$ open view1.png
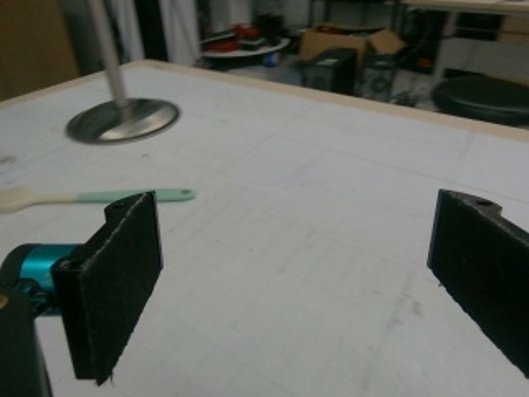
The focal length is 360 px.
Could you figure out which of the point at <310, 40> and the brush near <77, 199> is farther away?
point at <310, 40>
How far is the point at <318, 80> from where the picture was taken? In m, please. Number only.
1.765
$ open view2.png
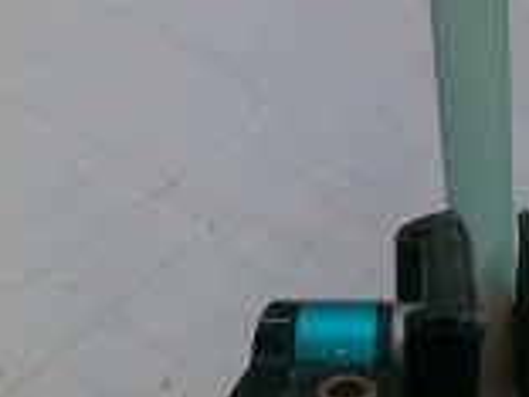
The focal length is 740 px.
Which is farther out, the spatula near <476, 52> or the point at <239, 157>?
point at <239, 157>
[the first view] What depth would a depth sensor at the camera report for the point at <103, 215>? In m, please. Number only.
0.308
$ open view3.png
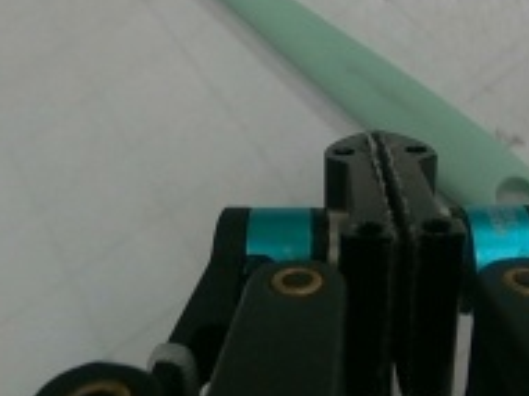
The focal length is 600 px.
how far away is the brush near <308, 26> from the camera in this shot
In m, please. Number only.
0.143
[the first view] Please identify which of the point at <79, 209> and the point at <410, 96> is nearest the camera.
point at <79, 209>
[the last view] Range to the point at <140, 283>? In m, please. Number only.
0.128
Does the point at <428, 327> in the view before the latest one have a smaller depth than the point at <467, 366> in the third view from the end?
yes
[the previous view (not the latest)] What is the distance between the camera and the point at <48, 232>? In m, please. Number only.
0.255
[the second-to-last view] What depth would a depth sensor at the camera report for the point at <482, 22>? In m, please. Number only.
0.117
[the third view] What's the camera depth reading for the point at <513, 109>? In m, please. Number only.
0.123
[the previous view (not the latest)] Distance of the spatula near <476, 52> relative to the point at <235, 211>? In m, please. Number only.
0.152
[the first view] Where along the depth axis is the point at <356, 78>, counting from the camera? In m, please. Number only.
1.996
